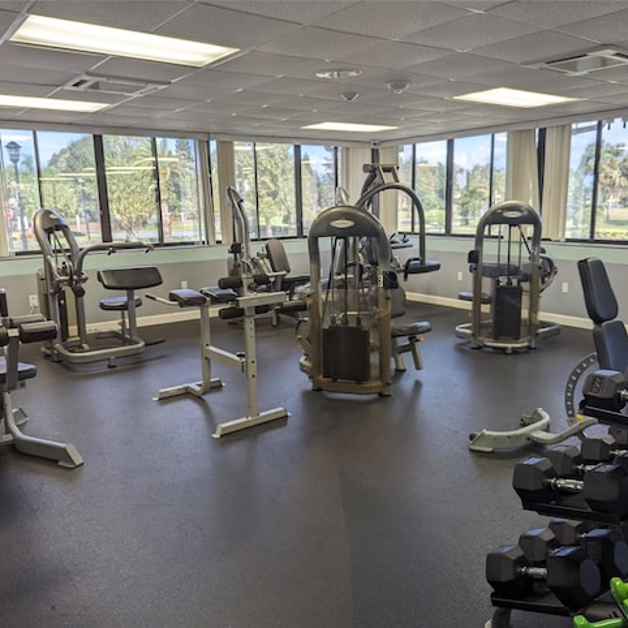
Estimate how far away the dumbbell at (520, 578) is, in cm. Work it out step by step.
Opposite edges: (486, 579), (601, 578)
Physical size: about 35.2 cm
Size in the image = sqrt((601 - 486)^2 + (579 - 578)^2) = 115 px
Focal length: about 570 px
Distance from the camera = focal length * physical size / size in the image = 570 * 35.2 / 115 = 174.5 cm
